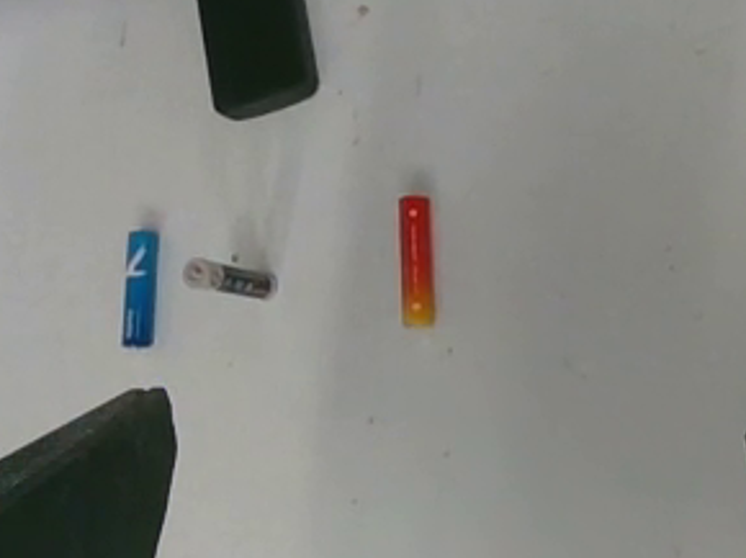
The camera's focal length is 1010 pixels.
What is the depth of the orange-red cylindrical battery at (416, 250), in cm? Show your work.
Actual size ≈ 4.3 cm
Edges: (415, 196), (419, 327)
Size in the image = √((419 - 415)² + (327 - 196)²) = 131 px
Distance = focal length × actual size / size in the image = 1010 × 4.3 / 131 = 33.2 cm
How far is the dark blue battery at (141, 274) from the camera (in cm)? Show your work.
Actual size ≈ 4.3 cm
Edges: (138, 346), (143, 230)
Size in the image = √((143 - 138)² + (346 - 230)²) = 116 px
Distance = focal length × actual size / size in the image = 1010 × 4.3 / 116 = 37.4 cm
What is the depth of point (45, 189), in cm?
39.9
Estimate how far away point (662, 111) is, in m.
0.313
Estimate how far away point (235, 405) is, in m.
0.358
